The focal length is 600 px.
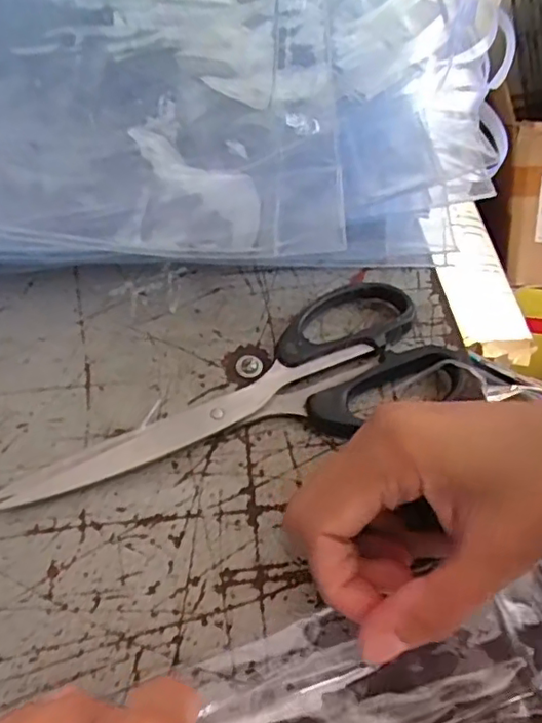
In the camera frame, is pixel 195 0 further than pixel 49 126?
Yes

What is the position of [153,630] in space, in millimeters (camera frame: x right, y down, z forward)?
(-41, 94, 206)

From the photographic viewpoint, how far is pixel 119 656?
201mm

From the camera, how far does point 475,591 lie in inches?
6.82

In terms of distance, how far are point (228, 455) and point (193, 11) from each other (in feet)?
0.98

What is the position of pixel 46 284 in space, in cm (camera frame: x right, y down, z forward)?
(-11.2, -3.8, 30.7)

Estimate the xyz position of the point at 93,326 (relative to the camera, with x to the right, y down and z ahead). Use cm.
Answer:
(-8.4, -1.6, 29.0)

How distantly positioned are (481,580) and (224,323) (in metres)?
0.16

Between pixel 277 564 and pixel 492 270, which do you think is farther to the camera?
pixel 492 270

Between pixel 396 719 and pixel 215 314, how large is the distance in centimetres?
18.6

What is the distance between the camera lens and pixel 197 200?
0.963ft

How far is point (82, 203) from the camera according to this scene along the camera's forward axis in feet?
0.97

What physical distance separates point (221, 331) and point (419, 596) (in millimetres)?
154

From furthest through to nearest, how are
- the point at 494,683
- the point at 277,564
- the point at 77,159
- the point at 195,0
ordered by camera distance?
1. the point at 195,0
2. the point at 77,159
3. the point at 277,564
4. the point at 494,683

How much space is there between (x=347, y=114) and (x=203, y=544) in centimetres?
20.9

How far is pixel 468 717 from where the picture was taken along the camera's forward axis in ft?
0.62

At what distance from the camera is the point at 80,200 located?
29.7 cm

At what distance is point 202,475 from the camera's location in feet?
0.79

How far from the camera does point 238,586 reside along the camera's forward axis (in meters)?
0.21

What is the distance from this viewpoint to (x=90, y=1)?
0.40m

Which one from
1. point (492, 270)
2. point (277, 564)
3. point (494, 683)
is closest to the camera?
point (494, 683)

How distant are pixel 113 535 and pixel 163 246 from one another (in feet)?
0.44

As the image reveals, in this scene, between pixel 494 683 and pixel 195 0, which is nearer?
pixel 494 683
